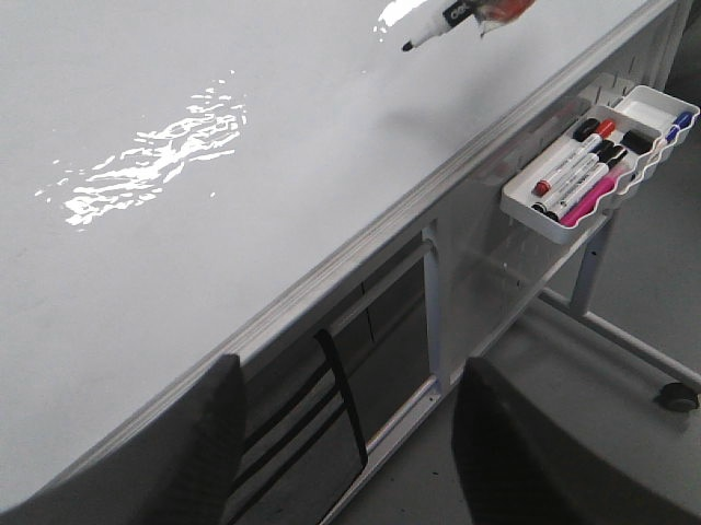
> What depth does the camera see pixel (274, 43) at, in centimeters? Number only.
32.8
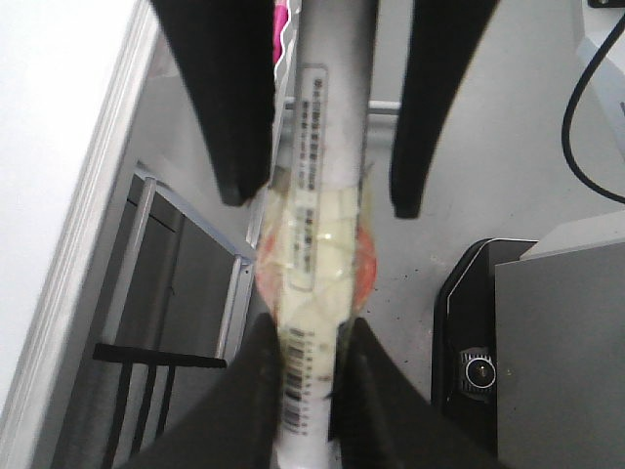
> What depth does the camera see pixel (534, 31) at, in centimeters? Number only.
122.7
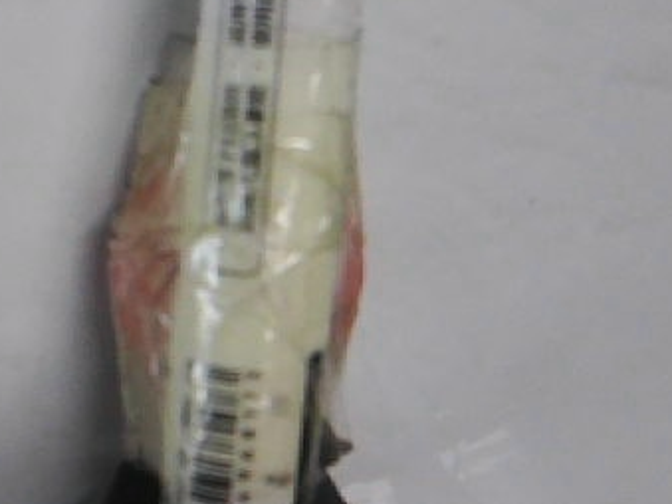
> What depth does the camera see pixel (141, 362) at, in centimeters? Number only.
9.7
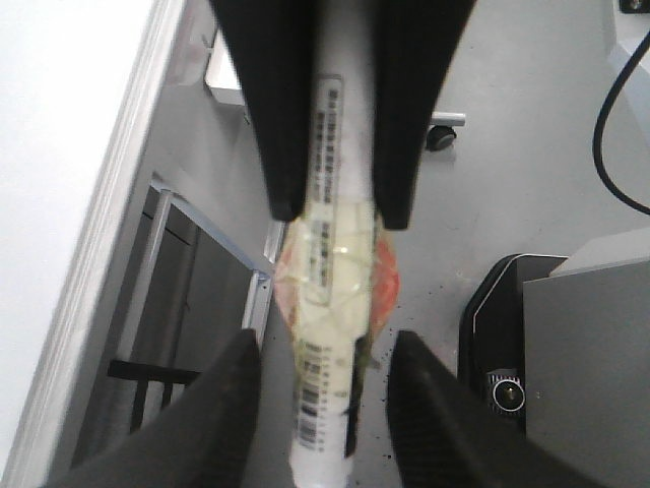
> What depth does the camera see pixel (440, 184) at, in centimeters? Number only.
113.5
